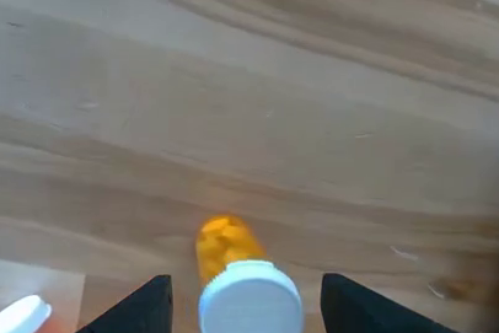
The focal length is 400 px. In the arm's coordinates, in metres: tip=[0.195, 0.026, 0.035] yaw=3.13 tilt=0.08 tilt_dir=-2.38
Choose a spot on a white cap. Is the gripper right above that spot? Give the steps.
White cap: pixel (245, 309)
Where the gripper would land: (253, 289)
Error right in the image ≈ -0.004 m
Error up in the image ≈ 0.002 m
Image right, in the arm's axes = (cos(yaw), sin(yaw)) = (cos(3.13), sin(3.13)) = (-1.000, 0.012)
Image up, in the arm's axes = (-sin(yaw), cos(yaw)) = (-0.012, -1.000)
Move = error right × image right + error up × image up = -0.004 × (-1.000, 0.012) + 0.002 × (-0.012, -1.000) = (0.004, -0.002) m
Goal = tip + move = (0.195, 0.026) + (0.004, -0.002) = (0.199, 0.024) m
Distance to move = √(0.004² + (-0.002)²) = 0.004 m
Lined up (within 0.02 m)? 0.004 < 0.02, so yes
